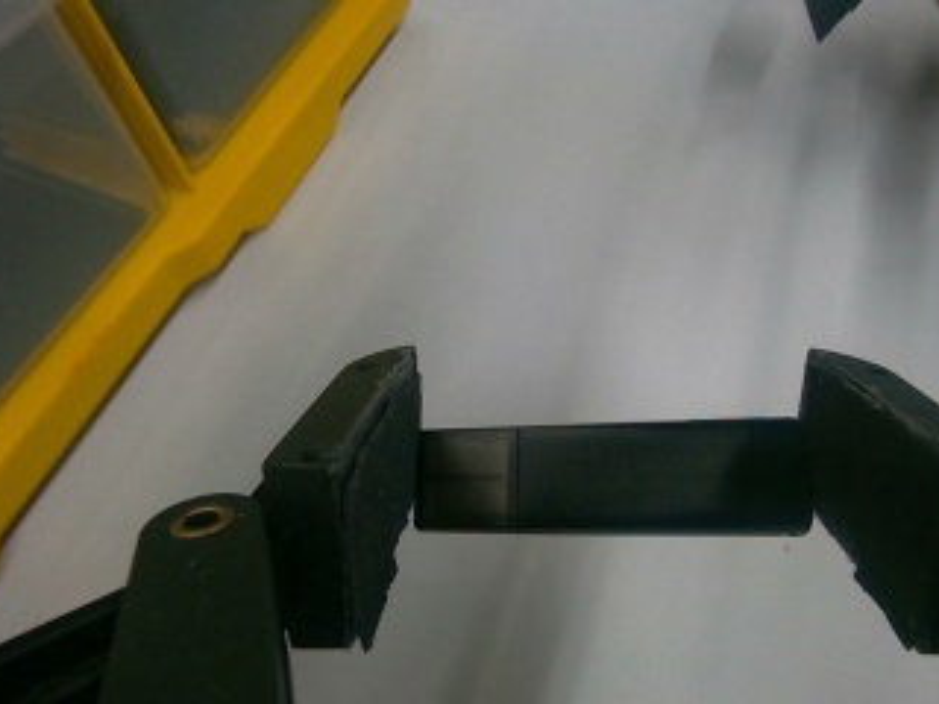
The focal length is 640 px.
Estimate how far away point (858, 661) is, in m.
0.16
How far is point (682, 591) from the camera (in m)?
0.16
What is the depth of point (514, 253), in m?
0.21
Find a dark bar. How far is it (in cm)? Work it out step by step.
Location: (708, 476)
Opposite edges: (421, 476), (805, 476)
Size in pixels = 805 - 421 = 384 px
Actual size ≈ 5.2 cm
Distance from the camera = focal length · actual size / size in pixels = 640 · 5.2 / 384 = 8.7 cm
